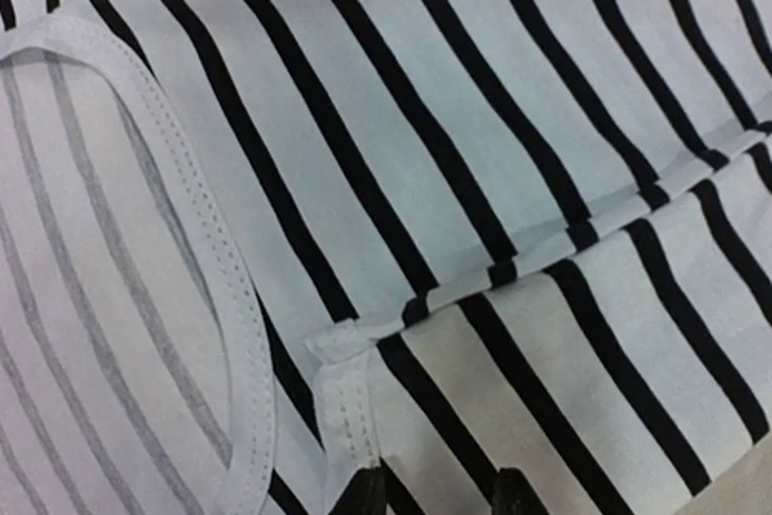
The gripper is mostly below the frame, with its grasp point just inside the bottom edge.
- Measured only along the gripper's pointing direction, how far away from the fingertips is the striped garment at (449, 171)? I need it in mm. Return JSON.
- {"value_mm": 48}
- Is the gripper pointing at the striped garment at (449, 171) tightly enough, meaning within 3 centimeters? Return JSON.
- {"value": false}
